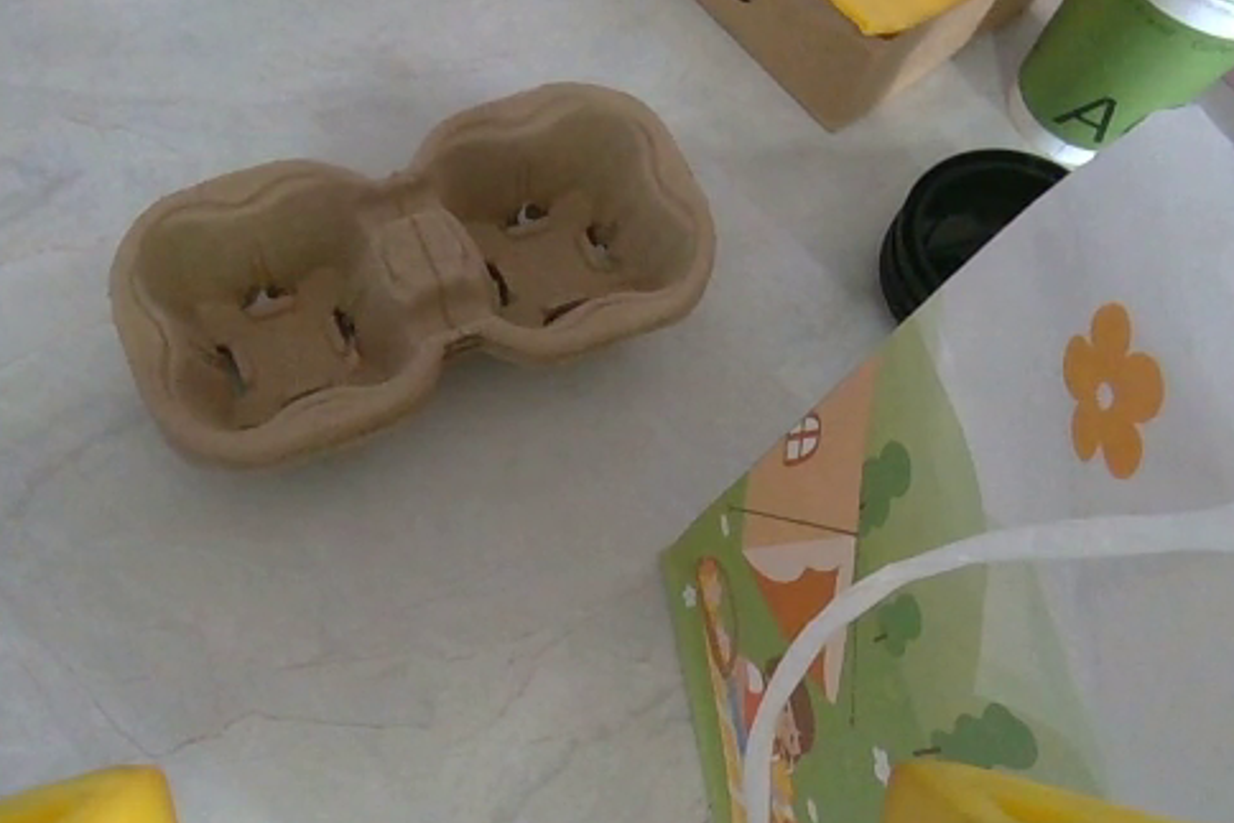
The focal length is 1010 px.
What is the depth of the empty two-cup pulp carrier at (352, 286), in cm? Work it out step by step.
Real span ~ 21.4 cm
Endpoints: (129, 361), (692, 173)
Span in pixels = sqrt((692 - 129)**2 + (361 - 173)**2) = 594 px
Distance = focal length * real span / span in pixels = 1010 * 21.4 / 594 = 36.4 cm
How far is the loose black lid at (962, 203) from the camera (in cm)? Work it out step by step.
Real span ~ 7.7 cm
Endpoints: (881, 276), (1018, 154)
Span in pixels = sqrt((1018 - 881)**2 + (276 - 154)**2) = 183 px
Distance = focal length * real span / span in pixels = 1010 * 7.7 / 183 = 42.5 cm
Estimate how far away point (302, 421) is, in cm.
32.8
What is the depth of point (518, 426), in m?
0.40
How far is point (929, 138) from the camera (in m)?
0.48
